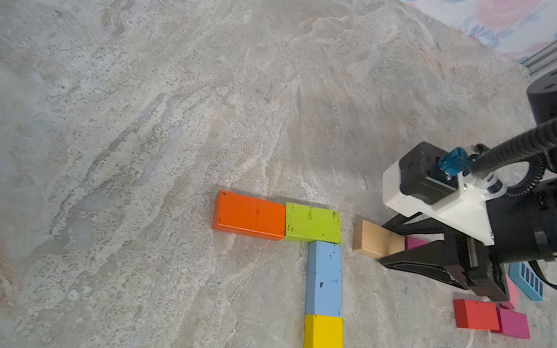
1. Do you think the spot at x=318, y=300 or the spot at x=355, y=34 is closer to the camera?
The spot at x=318, y=300.
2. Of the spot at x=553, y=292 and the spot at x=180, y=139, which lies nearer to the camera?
The spot at x=180, y=139.
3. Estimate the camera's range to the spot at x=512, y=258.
23.1 cm.
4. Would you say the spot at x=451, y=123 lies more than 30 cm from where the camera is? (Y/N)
Y.
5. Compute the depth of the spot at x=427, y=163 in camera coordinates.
20.1 cm.
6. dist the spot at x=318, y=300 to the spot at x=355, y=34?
34.1 cm.
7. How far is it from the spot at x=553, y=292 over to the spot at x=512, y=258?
34.1 cm.
